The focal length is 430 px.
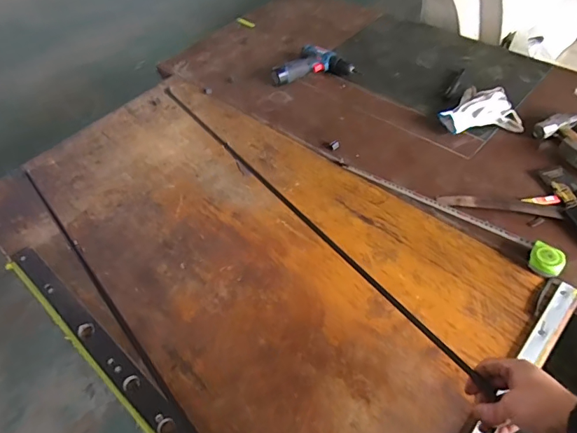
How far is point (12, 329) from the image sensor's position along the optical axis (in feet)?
5.500

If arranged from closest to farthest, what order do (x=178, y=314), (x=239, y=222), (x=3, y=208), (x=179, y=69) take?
(x=178, y=314) < (x=239, y=222) < (x=3, y=208) < (x=179, y=69)

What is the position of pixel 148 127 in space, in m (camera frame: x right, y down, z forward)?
(-0.380, -0.243, 1.202)

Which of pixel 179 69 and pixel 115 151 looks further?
pixel 179 69

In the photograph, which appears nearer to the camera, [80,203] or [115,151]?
[80,203]

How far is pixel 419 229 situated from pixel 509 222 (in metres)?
0.177

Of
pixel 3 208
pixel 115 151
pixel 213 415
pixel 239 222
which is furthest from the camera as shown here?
pixel 115 151

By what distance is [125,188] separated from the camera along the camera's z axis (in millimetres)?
1056

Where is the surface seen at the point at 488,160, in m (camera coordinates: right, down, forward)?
(0.461, -0.128, 0.978)

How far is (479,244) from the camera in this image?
0.839 metres

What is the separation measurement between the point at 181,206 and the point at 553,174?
827 millimetres

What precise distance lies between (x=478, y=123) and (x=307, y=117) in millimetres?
429

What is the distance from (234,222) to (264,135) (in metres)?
0.279

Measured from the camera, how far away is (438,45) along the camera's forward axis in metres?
1.272

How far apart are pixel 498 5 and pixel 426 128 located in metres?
0.765

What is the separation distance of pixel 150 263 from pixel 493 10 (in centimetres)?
141.5

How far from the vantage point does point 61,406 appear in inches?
59.42

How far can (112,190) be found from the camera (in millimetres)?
1055

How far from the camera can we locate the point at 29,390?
63.23 inches

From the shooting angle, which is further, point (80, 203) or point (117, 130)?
point (117, 130)

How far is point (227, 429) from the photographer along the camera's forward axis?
2.230 ft

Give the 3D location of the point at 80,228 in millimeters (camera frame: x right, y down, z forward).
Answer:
(-456, 27, 979)

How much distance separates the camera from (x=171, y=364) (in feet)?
2.483
